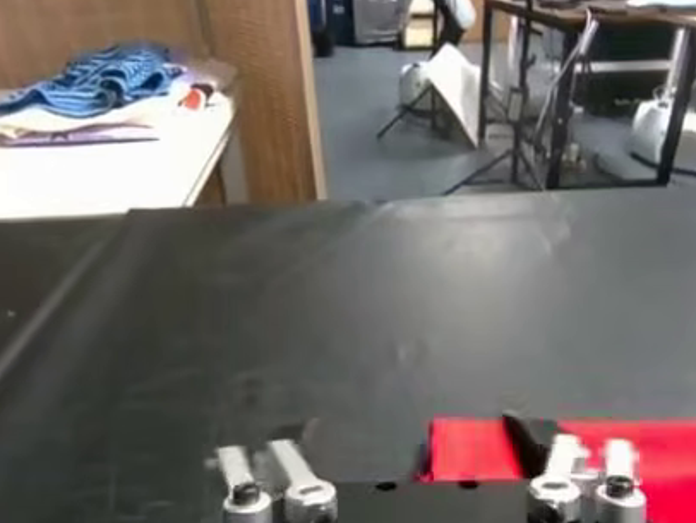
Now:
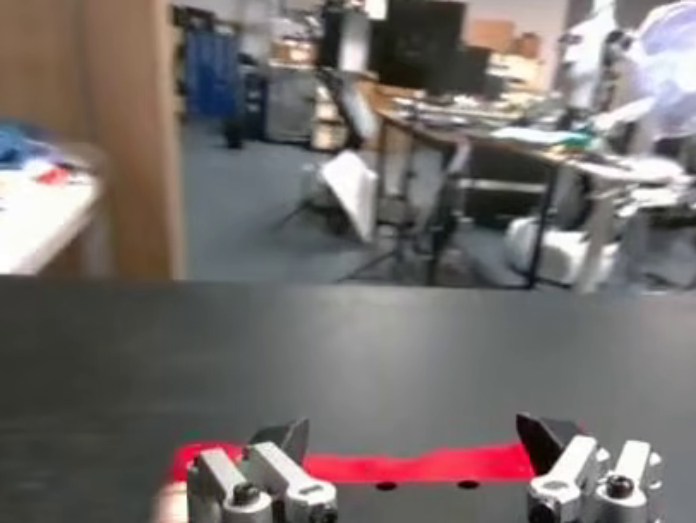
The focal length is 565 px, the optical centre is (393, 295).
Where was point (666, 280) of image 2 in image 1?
out of view
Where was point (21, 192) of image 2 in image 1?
[168, 119]
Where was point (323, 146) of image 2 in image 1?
[415, 44]
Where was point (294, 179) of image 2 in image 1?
[391, 82]
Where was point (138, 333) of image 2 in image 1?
[338, 263]
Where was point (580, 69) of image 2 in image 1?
out of view
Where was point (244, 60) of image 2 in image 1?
out of view
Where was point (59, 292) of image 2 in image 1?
[242, 222]
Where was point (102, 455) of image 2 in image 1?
[355, 407]
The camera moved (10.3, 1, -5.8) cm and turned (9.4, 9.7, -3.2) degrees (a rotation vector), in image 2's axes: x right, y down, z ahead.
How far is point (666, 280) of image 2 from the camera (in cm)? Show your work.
Match in image 1: out of view, so can't triangulate
Depth by eye ~ 317.7 cm
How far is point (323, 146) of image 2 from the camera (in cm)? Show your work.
Match in image 1: (415, 44)
Lens distortion: small
Corrected for the turn = (415, 44) rotated by (-9.4, -9.7, 3.2) degrees = (331, 146)
Parallax in x = 331 - 323 = 8 px, too small to triangulate
Depth by eye ~ 587.9 cm
